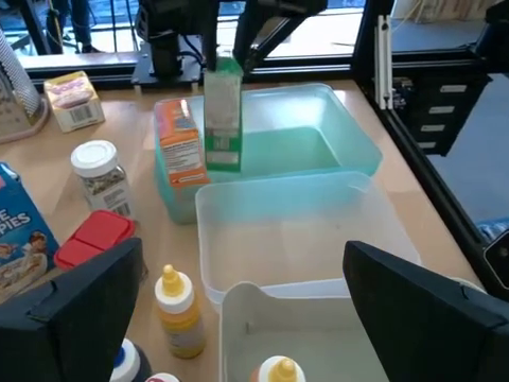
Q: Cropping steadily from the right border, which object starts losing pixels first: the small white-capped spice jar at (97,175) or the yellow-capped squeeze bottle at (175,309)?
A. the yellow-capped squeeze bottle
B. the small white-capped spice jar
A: A. the yellow-capped squeeze bottle
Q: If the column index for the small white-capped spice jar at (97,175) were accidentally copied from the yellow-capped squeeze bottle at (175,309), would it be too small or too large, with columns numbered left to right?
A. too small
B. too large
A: B. too large
